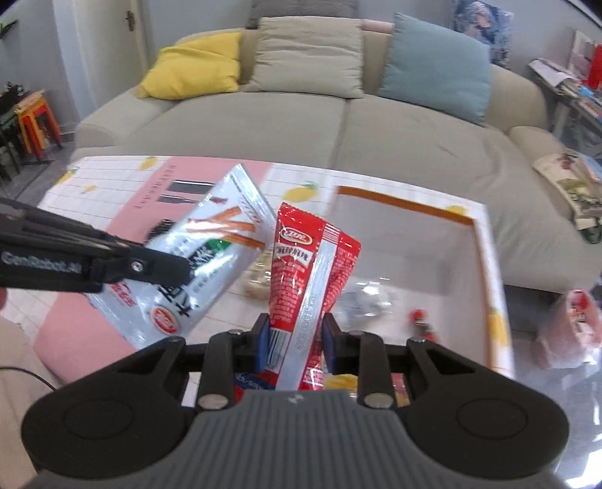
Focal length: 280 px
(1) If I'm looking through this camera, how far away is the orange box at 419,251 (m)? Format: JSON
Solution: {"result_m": 0.425}
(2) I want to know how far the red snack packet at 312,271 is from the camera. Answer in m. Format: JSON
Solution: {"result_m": 0.143}
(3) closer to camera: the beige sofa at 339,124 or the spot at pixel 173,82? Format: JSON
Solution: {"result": "beige sofa at 339,124"}
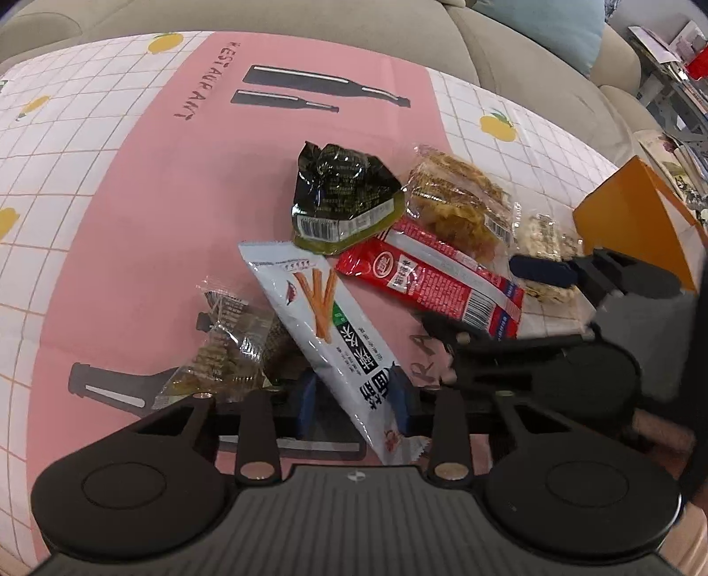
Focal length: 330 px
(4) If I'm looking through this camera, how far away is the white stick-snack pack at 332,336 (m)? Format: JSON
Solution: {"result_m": 0.148}
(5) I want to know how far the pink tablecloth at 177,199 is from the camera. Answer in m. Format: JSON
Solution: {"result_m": 0.197}
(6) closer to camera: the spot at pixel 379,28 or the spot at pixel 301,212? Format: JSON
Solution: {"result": "spot at pixel 301,212"}
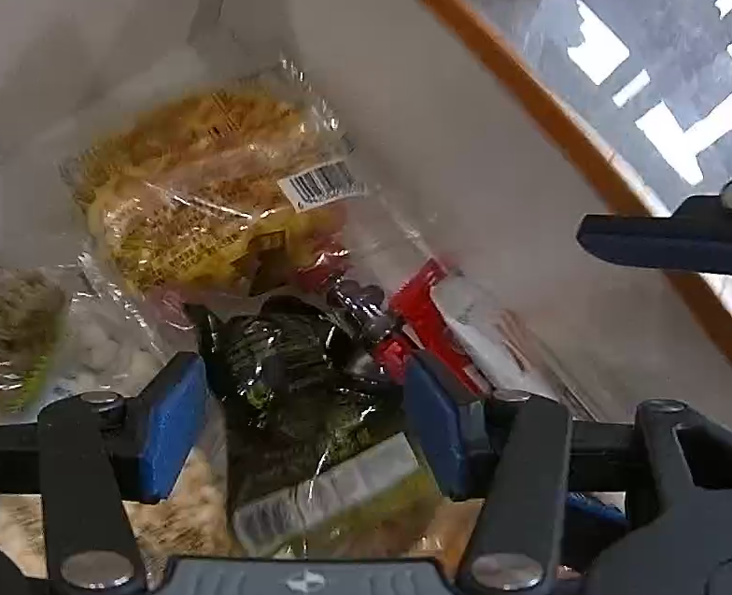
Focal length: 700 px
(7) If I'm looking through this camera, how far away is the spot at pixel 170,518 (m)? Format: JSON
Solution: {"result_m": 0.192}
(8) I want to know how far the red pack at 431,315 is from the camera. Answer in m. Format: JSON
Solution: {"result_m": 0.229}
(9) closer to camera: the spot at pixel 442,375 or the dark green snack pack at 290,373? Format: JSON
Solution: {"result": "spot at pixel 442,375"}
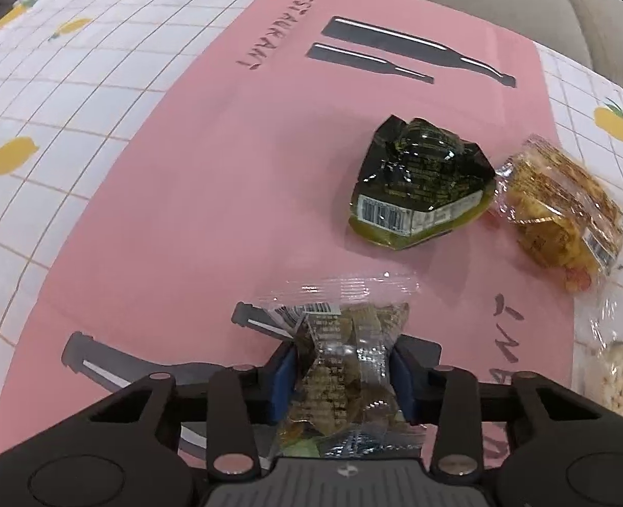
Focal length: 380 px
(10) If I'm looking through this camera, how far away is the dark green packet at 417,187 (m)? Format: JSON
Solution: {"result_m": 0.187}
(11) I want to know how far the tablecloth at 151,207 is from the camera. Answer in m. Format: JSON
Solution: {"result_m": 0.199}
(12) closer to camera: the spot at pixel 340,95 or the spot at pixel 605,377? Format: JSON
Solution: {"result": "spot at pixel 605,377"}
